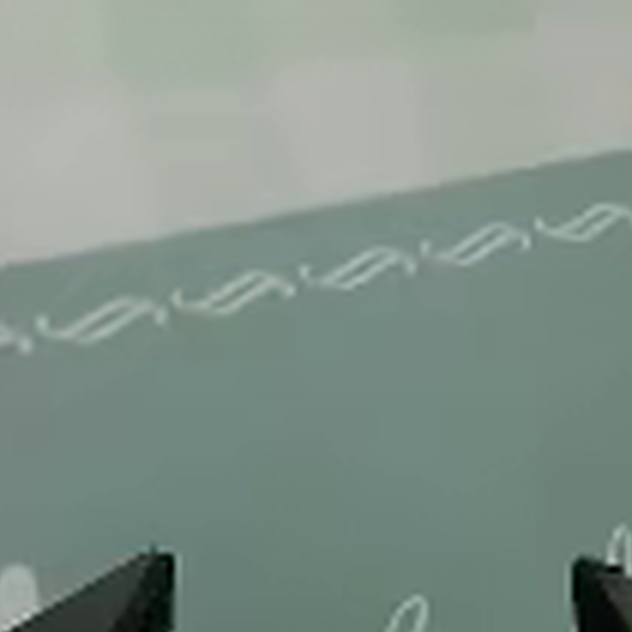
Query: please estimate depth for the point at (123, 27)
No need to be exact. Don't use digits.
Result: three hundred seventy-six millimetres
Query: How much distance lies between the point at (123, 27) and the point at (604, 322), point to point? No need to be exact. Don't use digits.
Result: one hundred fifty-four millimetres
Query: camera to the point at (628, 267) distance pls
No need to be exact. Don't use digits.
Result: four hundred ten millimetres
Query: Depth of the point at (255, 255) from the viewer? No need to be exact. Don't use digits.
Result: three hundred eighty-two millimetres
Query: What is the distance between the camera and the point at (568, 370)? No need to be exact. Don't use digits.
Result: four hundred three millimetres
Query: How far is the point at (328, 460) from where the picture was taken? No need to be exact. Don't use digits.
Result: three hundred eighty-four millimetres
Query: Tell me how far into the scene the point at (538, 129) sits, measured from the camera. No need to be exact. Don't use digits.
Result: four hundred five millimetres
